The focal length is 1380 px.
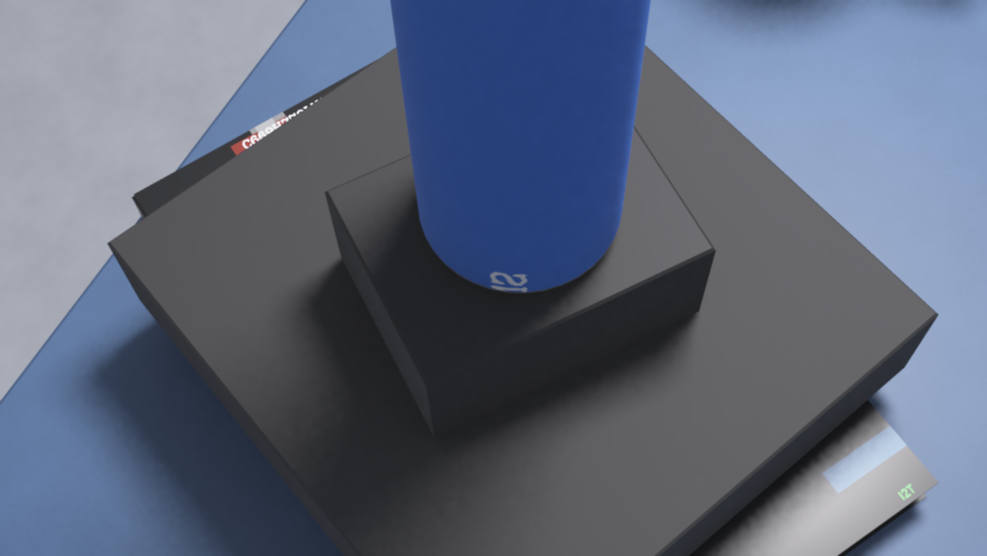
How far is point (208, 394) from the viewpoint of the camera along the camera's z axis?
44.1 centimetres

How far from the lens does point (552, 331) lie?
35.0 cm

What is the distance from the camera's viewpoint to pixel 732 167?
0.41m

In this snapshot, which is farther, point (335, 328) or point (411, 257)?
point (335, 328)

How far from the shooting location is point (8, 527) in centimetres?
42.3

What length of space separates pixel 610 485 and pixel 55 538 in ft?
0.57

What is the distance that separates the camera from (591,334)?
0.36m

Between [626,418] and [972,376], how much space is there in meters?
0.13

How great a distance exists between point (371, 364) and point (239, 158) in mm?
80

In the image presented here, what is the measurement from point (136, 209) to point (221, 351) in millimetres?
920

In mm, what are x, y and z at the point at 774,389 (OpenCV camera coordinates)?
(78, 31, 380)

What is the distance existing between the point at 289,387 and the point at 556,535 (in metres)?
0.09

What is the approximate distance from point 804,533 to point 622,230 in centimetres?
11.3

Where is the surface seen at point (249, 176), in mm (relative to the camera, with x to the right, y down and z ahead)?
(-73, -30, 413)

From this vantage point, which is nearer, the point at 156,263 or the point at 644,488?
the point at 644,488

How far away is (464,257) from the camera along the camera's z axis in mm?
338

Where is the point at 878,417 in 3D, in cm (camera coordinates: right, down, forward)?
(11.7, 4.2, 41.9)

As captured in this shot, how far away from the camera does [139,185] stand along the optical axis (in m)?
1.28

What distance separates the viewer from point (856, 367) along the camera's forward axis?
0.38 metres

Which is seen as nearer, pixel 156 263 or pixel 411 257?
pixel 411 257

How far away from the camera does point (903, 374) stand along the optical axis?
44.0 centimetres
